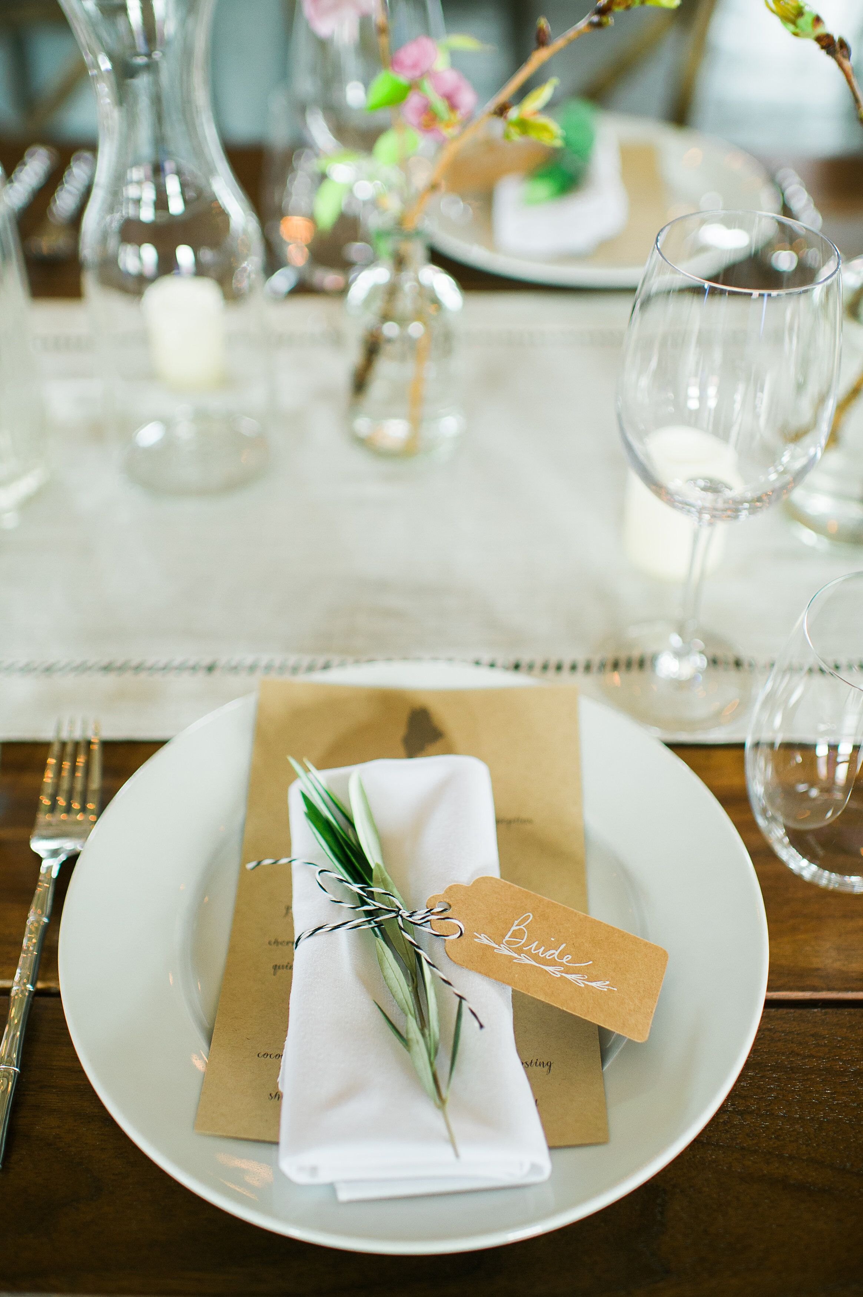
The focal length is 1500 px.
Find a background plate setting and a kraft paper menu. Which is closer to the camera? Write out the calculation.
Background plate setting: at (649, 188), depth ≈ 110.0 cm
Kraft paper menu: at (526, 860), depth ≈ 62.5 cm
Compare the depths: 62.5 < 110.0
Closer: kraft paper menu
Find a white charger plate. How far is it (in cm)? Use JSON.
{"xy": [185, 948], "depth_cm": 58.7}
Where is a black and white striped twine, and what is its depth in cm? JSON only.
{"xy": [378, 916], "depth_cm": 56.4}
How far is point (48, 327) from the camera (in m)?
1.005
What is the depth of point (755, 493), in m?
0.672
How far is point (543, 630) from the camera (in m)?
0.784
